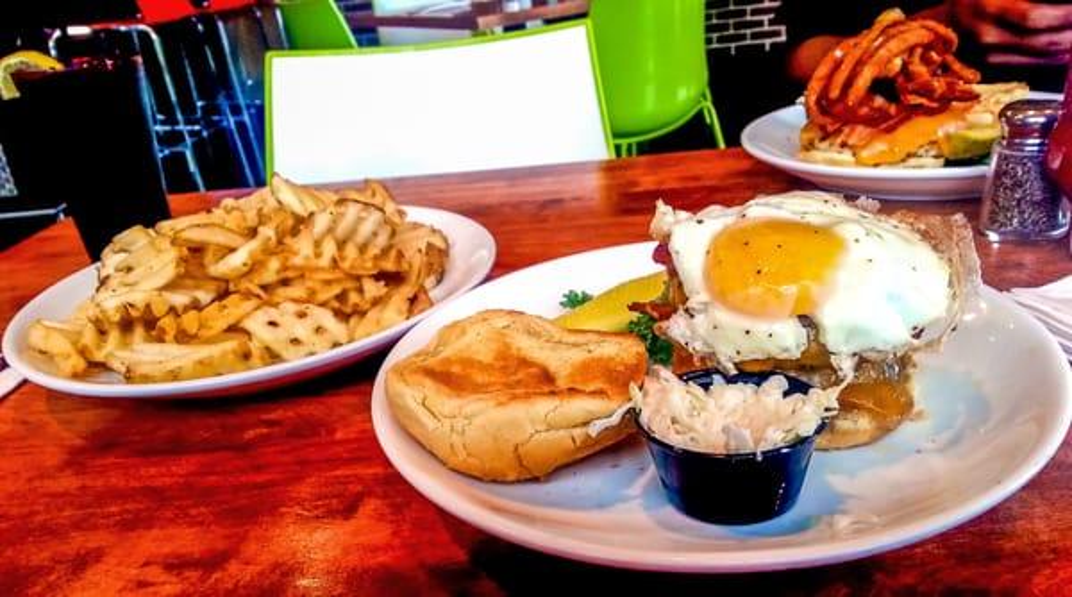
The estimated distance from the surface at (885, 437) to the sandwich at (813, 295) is 73 mm.
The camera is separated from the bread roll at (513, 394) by 543 mm.
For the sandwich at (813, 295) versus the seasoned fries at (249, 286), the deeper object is the seasoned fries.
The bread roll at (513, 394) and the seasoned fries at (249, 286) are 198 mm apart.
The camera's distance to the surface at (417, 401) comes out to 550 mm.
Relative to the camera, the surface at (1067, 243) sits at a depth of 734 mm.
